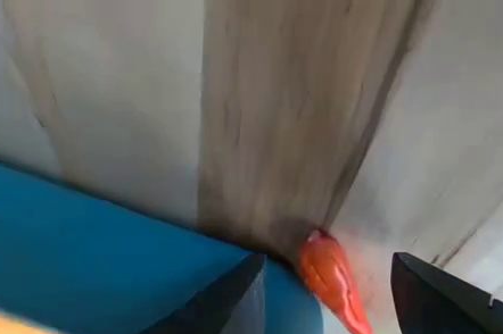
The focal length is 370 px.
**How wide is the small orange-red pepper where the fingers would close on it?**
14 millimetres

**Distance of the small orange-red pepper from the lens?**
118 millimetres

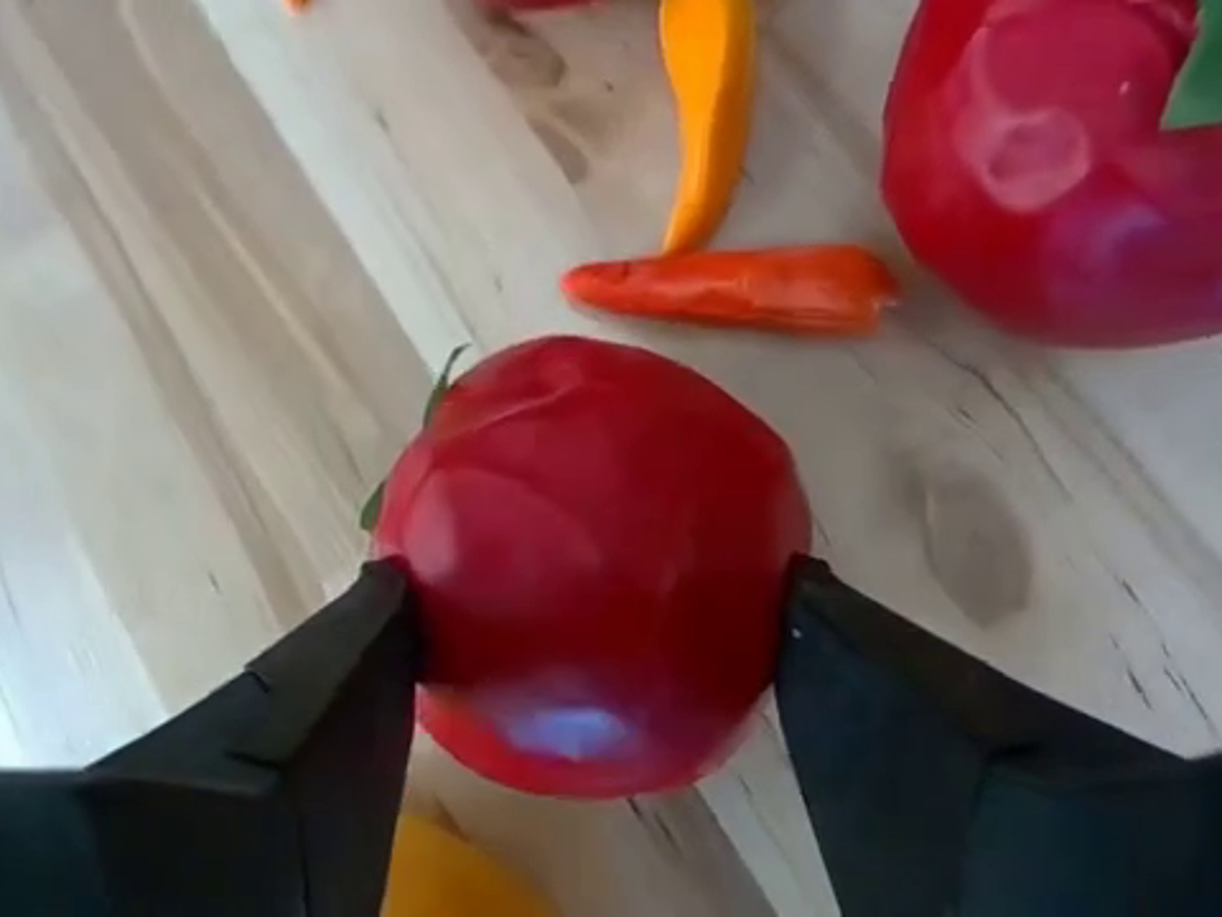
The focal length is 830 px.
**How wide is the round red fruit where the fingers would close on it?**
50 millimetres

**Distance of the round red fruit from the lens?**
90 millimetres

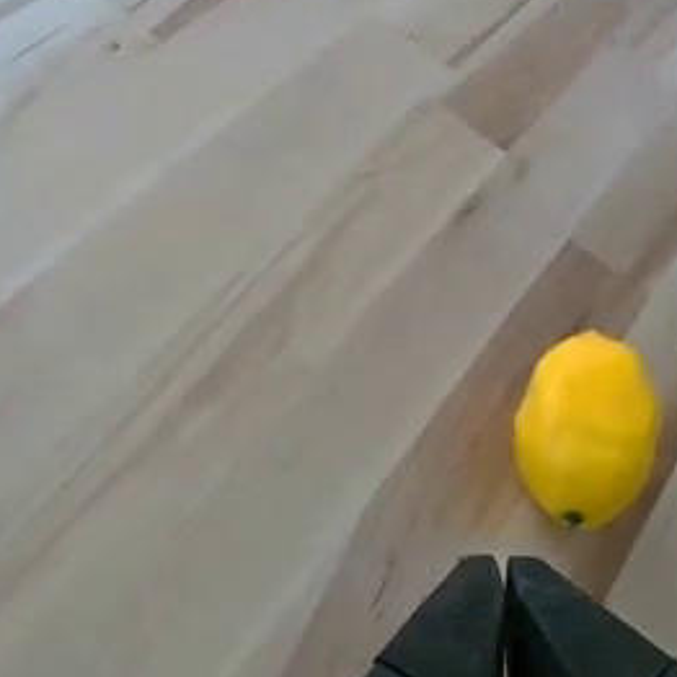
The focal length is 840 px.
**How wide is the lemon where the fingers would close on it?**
47 millimetres

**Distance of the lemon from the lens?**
267 millimetres

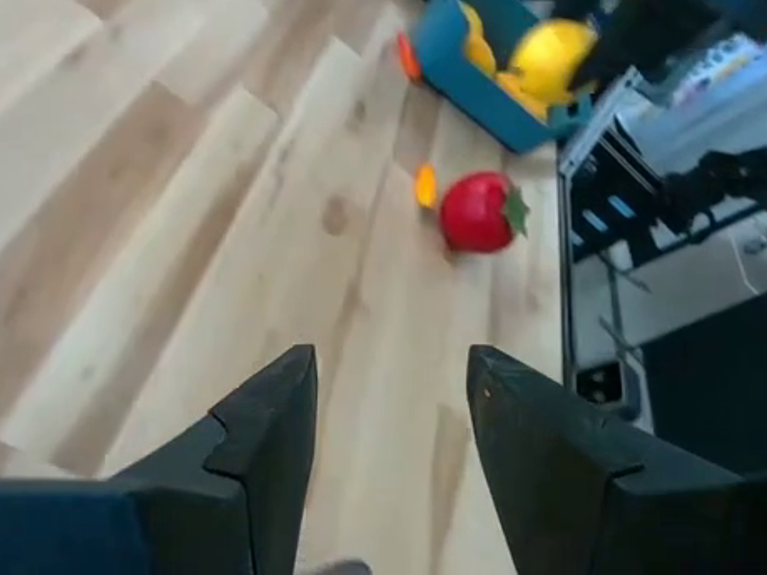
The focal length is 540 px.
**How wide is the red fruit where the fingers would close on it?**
67 millimetres

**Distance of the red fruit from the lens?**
418 millimetres

